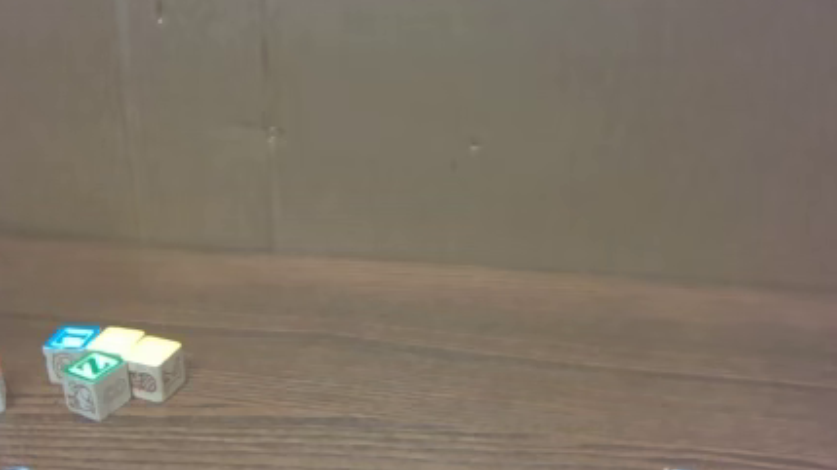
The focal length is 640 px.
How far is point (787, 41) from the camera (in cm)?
49.2
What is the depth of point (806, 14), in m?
0.48
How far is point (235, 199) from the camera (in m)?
0.63
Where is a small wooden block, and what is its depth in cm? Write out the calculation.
Pixel: (157, 355)
Endpoints: (155, 338), (155, 402)
Apparent size = 402 - 338 = 64 px
Real size ≈ 4.3 cm
Distance from the camera = focal length * real size / apparent size = 640 * 4.3 / 64 = 43.0 cm
